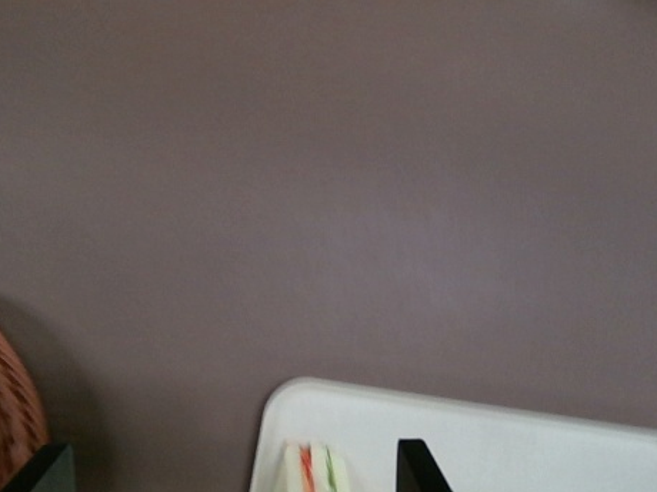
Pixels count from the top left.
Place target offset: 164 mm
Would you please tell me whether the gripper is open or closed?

The gripper is open.

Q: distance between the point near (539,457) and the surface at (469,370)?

94 mm.

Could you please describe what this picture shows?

A plain brownish-grey surface fills most of the view, with part of a woven reddish-brown object at the left edge, a white, round-cornered object at the bottom holding a small pale item with red and green stripes, and dark gripper fingertips at the bottom edge.

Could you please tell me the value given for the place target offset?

The place target offset is 164 mm.

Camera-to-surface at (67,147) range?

424 mm.

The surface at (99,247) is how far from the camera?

420 mm.

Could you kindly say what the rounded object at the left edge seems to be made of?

It seems to be made of woven wicker or a similar material.

